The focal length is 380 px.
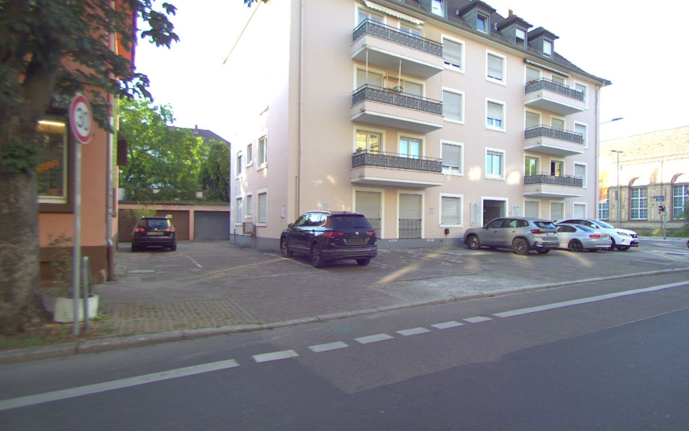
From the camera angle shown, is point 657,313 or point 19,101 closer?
point 19,101

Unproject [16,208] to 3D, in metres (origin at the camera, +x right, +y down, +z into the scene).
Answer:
(-4.10, -0.09, 4.83)

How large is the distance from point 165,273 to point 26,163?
15.6 ft

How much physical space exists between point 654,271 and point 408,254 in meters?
7.99

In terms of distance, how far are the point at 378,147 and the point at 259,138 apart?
604 centimetres

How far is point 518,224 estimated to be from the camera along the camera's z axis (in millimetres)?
16349

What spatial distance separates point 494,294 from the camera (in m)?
7.84

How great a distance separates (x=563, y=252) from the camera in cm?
1610

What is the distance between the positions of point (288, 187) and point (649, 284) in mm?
12009

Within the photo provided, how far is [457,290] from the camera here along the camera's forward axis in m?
8.04

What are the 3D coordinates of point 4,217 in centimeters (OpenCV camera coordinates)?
(-419, 3, 475)

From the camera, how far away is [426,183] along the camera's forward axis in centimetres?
1865

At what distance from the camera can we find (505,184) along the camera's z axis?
22.0m

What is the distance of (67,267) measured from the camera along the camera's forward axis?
4906 millimetres

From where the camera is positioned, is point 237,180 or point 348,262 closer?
point 348,262

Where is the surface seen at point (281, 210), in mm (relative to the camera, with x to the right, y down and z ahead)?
(-2580, -199, 15546)

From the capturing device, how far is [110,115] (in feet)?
29.0

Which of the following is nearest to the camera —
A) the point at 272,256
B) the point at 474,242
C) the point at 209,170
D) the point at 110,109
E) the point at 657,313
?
the point at 657,313

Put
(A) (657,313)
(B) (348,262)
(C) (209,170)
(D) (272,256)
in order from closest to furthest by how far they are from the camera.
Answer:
(A) (657,313) → (B) (348,262) → (D) (272,256) → (C) (209,170)

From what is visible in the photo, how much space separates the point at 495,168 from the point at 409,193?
348 inches

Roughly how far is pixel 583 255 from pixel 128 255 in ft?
56.9

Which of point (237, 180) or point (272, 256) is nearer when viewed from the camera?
point (272, 256)

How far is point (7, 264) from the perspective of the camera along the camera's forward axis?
4.80m
